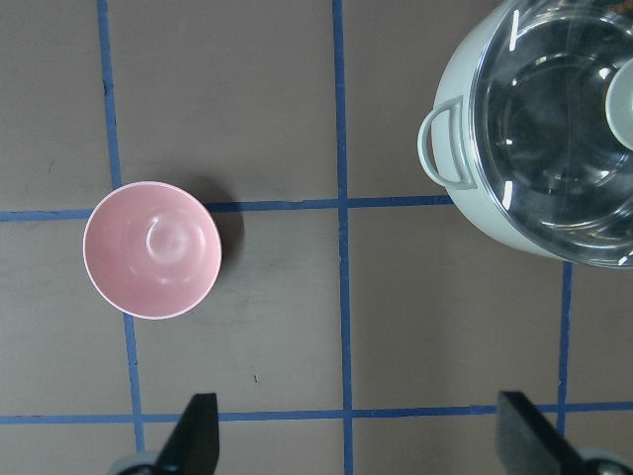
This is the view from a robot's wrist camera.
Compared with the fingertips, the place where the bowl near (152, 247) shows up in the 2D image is higher.
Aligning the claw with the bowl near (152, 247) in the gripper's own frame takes 190 millimetres left and 13 millimetres up.
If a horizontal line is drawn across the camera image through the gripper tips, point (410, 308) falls above it.
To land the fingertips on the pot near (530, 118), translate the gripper 174 millimetres right, 138 millimetres up and 257 millimetres forward.
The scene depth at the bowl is 489 millimetres.
